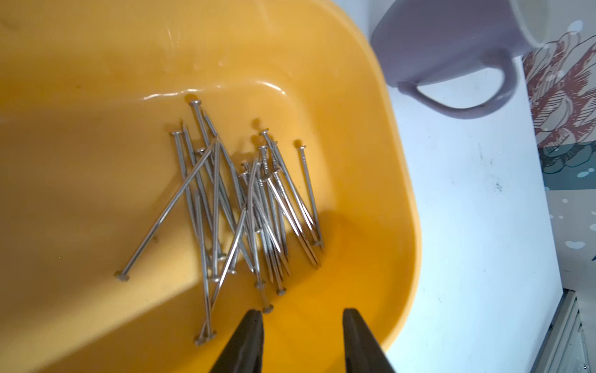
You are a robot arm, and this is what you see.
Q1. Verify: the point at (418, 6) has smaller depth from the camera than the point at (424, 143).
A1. Yes

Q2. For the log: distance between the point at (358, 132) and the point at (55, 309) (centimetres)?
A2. 16.4

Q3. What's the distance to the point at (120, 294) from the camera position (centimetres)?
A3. 12.0

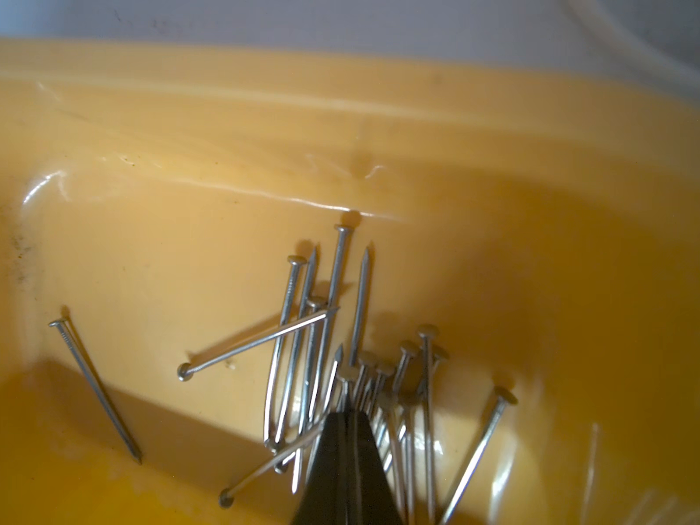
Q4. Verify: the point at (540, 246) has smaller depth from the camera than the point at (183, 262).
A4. Yes

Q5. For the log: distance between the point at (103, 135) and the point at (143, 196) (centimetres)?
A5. 2.5

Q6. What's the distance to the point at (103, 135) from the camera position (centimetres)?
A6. 11.0

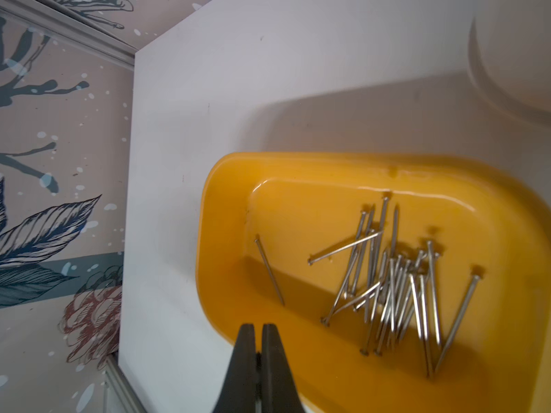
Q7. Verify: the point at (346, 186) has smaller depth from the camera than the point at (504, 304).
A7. No

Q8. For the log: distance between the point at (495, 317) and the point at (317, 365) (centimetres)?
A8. 12.3

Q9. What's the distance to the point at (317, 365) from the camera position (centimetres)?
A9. 19.3

